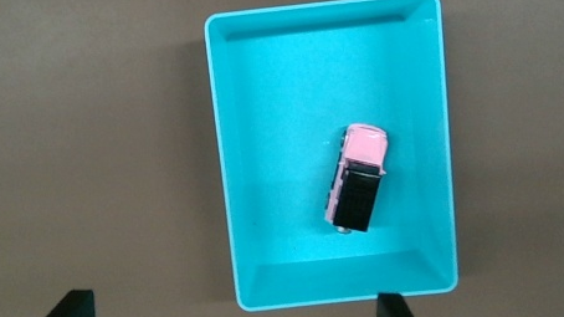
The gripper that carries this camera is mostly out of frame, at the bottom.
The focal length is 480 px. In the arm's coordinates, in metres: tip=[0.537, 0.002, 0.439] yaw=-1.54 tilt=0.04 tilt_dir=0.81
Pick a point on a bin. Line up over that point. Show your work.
Bin: at (226, 189)
Spot straight below the gripper: (271, 146)
Gap right in the image ≈ -0.047 m
Gap up in the image ≈ -0.034 m
Image right, in the arm's axes = (cos(yaw), sin(yaw)) = (cos(-1.54), sin(-1.54)) = (0.031, -1.000)
Image up, in the arm's axes = (-sin(yaw), cos(yaw)) = (1.000, 0.031)
Move = gap right × image right + gap up × image up = -0.047 × (0.031, -1.000) + (-0.034) × (1.000, 0.031) = (-0.035, 0.046) m
Goal = tip + move = (0.537, 0.002) + (-0.035, 0.046) = (0.502, 0.048) m
Length of the move = √((-0.035)² + 0.046²) = 0.058 m
Lined up before moving (within 0.02 m)? 0.058 ≥ 0.02, so no
